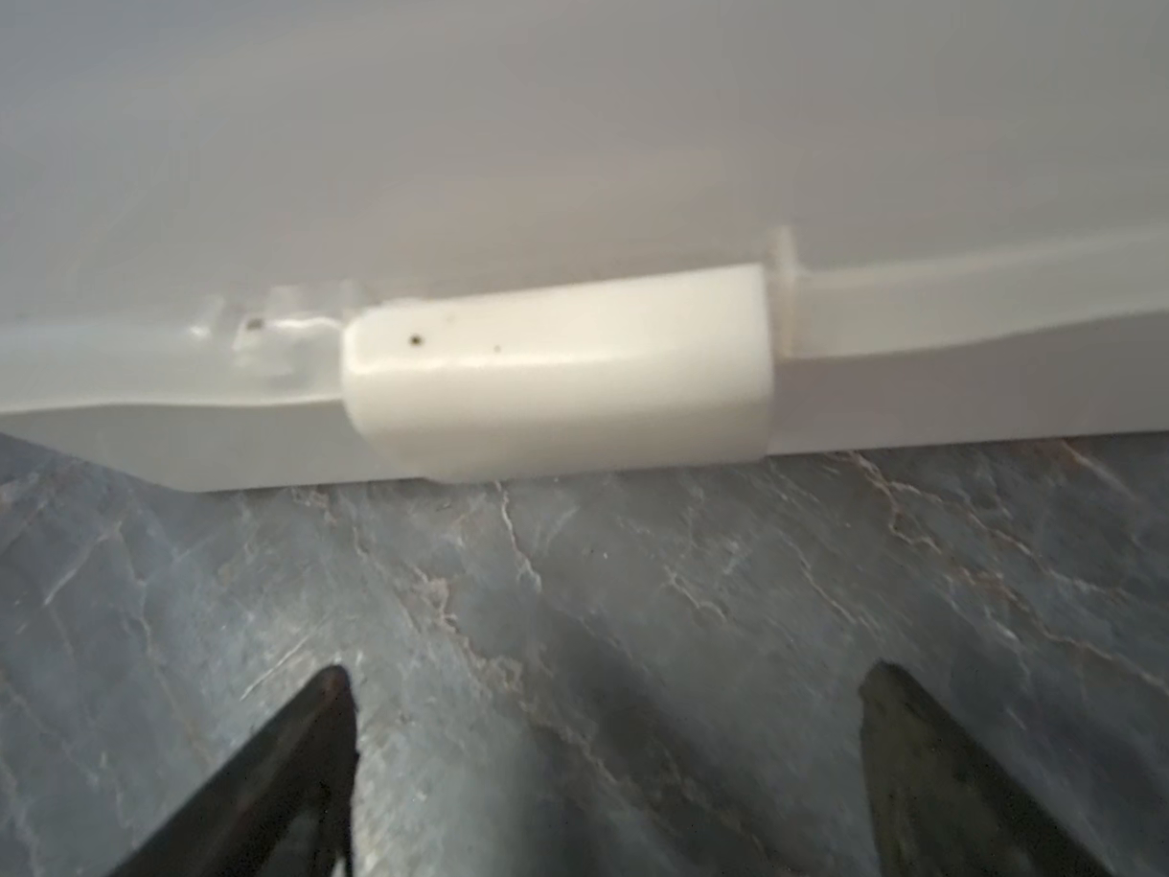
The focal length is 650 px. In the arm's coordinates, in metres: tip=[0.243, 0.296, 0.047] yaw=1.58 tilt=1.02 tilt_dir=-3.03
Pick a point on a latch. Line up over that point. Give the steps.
Latch: pixel (559, 379)
Spot straight below the gripper: (632, 726)
Gap right in the image ≈ 0.003 m
Gap up in the image ≈ 0.026 m
Image right, in the arm's axes = (cos(yaw), sin(yaw)) = (cos(1.58), sin(1.58)) = (-0.009, 1.000)
Image up, in the arm's axes = (-sin(yaw), cos(yaw)) = (-1.000, -0.009)
Move = gap right × image right + gap up × image up = 0.003 × (-0.009, 1.000) + 0.026 × (-1.000, -0.009) = (-0.026, 0.003) m
New position = tip + move = (0.243, 0.296) + (-0.026, 0.003) = (0.217, 0.299) m
Length of the move = √((-0.026)² + 0.003²) = 0.026 m
Lined up to begin with (within 0.02 m)? 0.026 ≥ 0.02, so no
